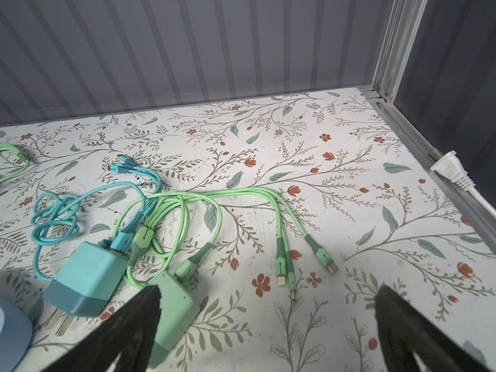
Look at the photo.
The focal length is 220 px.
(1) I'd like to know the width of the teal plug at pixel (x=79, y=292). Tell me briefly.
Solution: Somewhere near 4.5 centimeters.
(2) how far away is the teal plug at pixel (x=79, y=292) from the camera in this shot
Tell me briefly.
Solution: It's about 16.9 centimeters away.
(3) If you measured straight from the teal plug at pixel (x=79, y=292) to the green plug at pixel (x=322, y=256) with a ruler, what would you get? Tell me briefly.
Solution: Looks like 19.8 centimeters.
